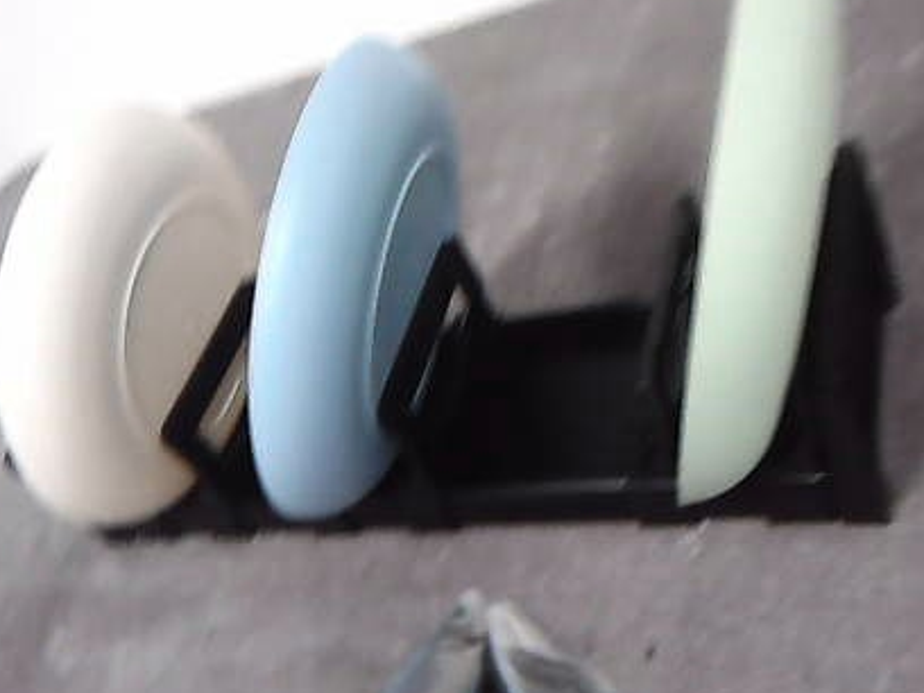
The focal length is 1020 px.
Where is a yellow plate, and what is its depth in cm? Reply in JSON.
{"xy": [107, 343], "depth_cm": 42.1}
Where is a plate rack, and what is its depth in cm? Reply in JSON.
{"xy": [537, 449], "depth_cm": 45.5}
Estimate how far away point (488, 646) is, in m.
0.116
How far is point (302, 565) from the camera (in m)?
0.482
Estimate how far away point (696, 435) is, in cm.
28.8
